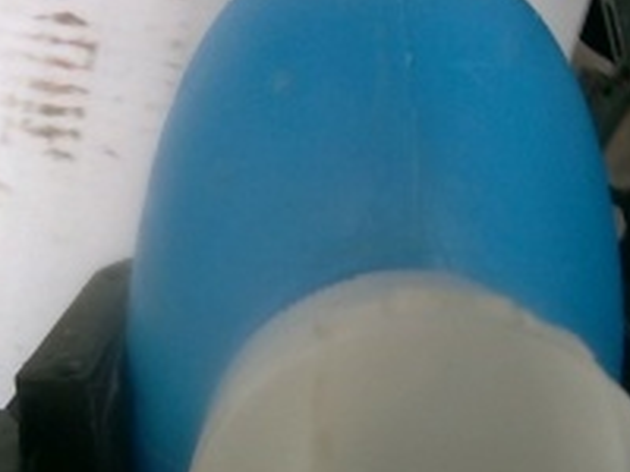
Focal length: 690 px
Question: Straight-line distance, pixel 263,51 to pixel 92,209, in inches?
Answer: 12.2 in

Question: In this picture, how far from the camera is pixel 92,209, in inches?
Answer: 14.5 in

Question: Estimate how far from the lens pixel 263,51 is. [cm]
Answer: 8.2 cm

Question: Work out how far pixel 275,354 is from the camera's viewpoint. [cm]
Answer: 6.0 cm

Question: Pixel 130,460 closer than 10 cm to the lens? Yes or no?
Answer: yes

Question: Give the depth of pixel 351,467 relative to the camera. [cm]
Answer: 5.4 cm

